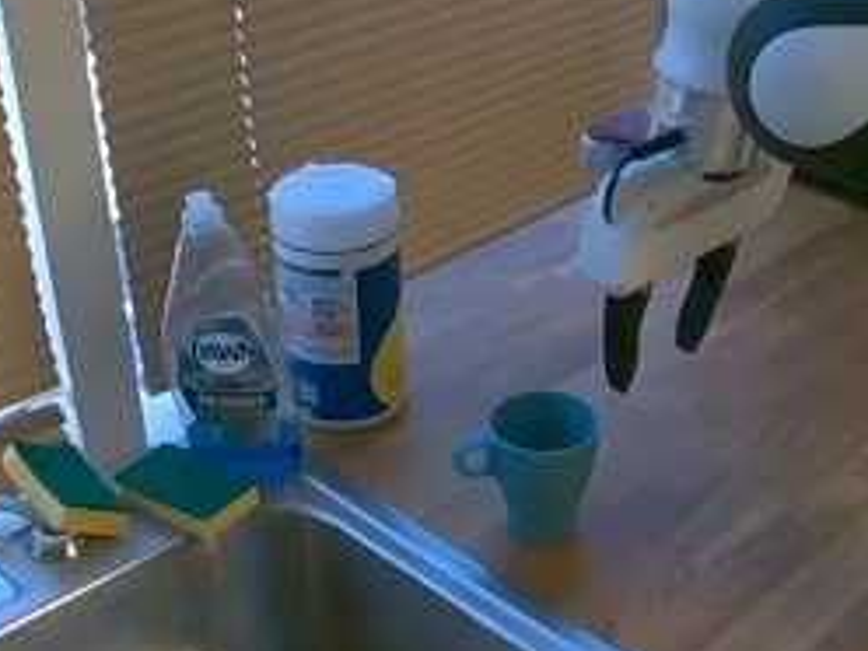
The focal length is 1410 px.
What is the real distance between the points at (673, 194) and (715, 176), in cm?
3.7
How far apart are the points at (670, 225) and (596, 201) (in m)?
0.06
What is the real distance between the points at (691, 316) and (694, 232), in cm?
11.5
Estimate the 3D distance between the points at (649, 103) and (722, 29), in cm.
7.7
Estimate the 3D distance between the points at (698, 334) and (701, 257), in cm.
6.0
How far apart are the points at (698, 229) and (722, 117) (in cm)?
9.0
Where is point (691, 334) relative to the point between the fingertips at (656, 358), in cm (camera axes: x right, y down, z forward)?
2.9, -1.7, 2.2
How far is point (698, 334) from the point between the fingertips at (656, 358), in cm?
4.1
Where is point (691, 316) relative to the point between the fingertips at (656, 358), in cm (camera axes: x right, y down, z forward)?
2.8, -3.0, 1.6
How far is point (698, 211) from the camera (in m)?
0.91
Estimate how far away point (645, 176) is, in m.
0.86
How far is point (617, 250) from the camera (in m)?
0.86
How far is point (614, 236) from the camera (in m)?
0.86
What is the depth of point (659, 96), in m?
0.88
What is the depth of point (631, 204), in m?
0.85
